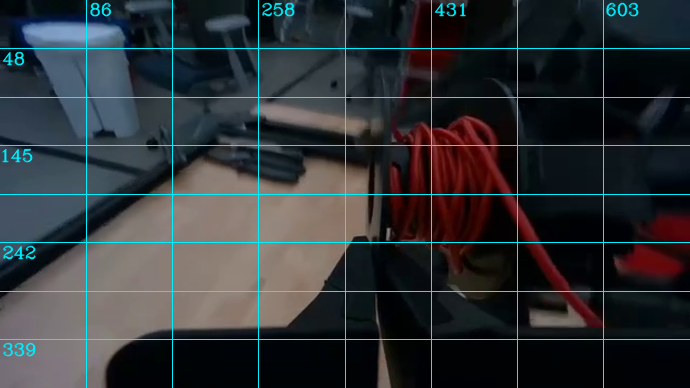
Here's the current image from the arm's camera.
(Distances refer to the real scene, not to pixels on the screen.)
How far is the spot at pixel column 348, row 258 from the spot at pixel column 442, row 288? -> Around 26 mm.
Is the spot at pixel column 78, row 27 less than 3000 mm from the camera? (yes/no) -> Yes.
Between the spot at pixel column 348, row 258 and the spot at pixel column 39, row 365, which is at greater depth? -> The spot at pixel column 39, row 365.
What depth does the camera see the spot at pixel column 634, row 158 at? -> Around 136 mm.
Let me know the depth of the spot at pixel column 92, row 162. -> Around 1970 mm.
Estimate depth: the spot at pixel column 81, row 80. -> Around 1995 mm.
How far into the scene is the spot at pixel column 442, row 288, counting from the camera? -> Around 73 mm.
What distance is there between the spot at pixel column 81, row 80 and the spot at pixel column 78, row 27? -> Around 329 mm.
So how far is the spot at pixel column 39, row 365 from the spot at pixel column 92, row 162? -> Around 2118 mm.
